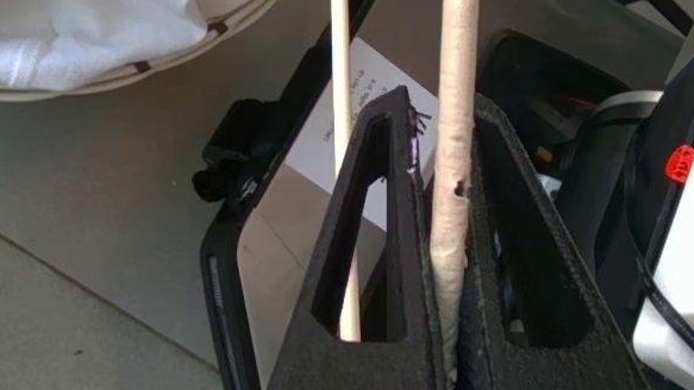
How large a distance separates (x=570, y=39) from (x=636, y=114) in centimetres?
14.4

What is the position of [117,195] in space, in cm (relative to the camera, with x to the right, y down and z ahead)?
(-19.9, 0.0, 67.6)

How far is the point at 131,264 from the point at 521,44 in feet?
1.24

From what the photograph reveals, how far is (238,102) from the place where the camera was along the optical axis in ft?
2.10

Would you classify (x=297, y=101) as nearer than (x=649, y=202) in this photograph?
No

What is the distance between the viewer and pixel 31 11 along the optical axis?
32.9cm

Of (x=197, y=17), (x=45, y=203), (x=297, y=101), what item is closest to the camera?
(x=197, y=17)

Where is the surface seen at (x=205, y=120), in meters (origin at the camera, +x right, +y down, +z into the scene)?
(-0.132, -0.070, 0.718)

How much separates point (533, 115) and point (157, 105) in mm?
332

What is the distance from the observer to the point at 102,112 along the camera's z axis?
2.219ft

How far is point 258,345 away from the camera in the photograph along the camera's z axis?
46.8 cm

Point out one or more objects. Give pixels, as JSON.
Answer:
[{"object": "paper label", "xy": [373, 79]}]

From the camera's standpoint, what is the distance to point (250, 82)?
2.433ft

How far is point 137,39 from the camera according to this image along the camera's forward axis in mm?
345

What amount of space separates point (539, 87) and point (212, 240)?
276 millimetres

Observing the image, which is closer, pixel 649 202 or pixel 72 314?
pixel 649 202

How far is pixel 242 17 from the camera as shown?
1.261 ft

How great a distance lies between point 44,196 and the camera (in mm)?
649
